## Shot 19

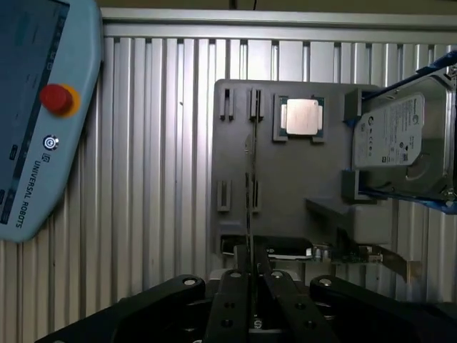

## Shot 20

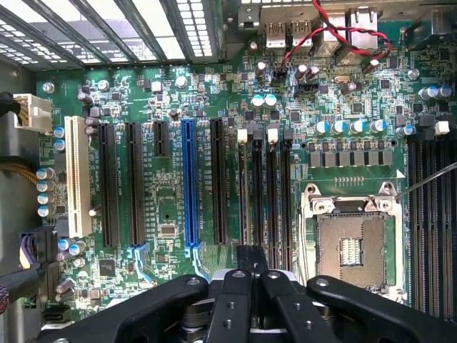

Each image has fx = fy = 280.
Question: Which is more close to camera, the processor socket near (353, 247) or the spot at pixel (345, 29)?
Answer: the spot at pixel (345, 29)

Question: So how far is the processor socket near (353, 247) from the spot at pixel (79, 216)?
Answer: 19.9 centimetres

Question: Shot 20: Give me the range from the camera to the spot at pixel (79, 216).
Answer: 19.6 centimetres

